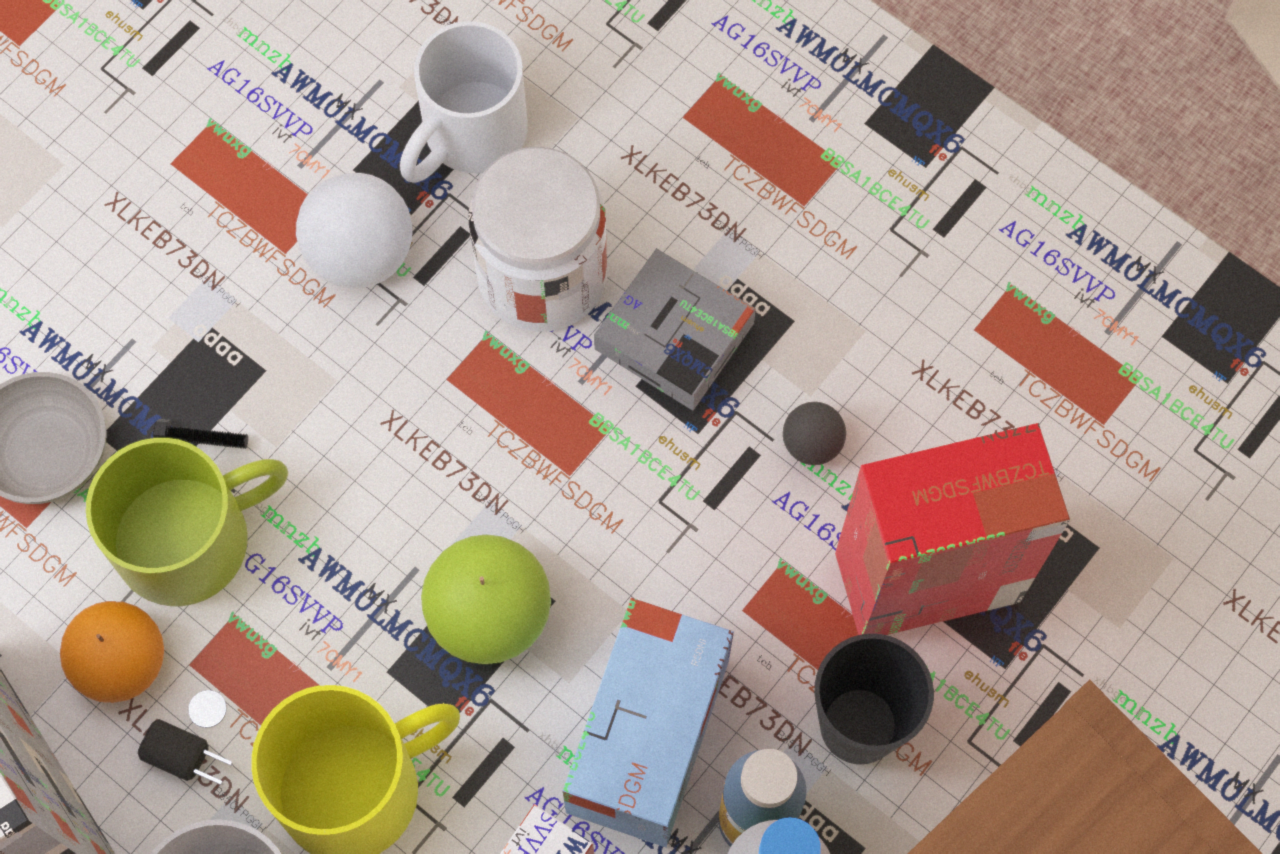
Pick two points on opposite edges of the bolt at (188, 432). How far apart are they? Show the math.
Physical size ≈ 5.9 cm
Edge pixels: (154, 427), (247, 441)
Size in the image = √((247 - 154)² + (441 - 427)²) = 94 px
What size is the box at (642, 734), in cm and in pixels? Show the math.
Physical size ≈ 13.1 cm
Edge pixels: (611, 828), (682, 615)
Size in the image = √((682 - 611)² + (828 - 615)²) = 225 px
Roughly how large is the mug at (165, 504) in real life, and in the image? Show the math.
Physical size ≈ 10.0 cm
Edge pixels: (99, 470), (246, 547)
Size in the image = √((246 - 99)² + (547 - 470)²) = 166 px
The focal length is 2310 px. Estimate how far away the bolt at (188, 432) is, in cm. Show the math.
Depth = focal length × physical size / size in the image = 2310 × 5.9 / 94 = 145.0 cm
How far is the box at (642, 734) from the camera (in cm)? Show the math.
Depth = focal length × physical size / size in the image = 2310 × 13.1 / 225 = 134.5 cm
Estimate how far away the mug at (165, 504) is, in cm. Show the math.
Depth = focal length × physical size / size in the image = 2310 × 10.0 / 166 = 139.2 cm
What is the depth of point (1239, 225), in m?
2.325
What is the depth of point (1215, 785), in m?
1.393
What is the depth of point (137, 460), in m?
1.401
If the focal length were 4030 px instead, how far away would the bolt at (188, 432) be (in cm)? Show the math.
Depth = focal length × physical size / size in the image = 4030 × 5.9 / 94 = 252.9 cm
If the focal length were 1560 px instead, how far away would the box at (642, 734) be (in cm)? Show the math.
Depth = focal length × physical size / size in the image = 1560 × 13.1 / 225 = 90.8 cm
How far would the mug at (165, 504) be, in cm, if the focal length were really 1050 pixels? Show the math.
Depth = focal length × physical size / size in the image = 1050 × 10.0 / 166 = 63.3 cm
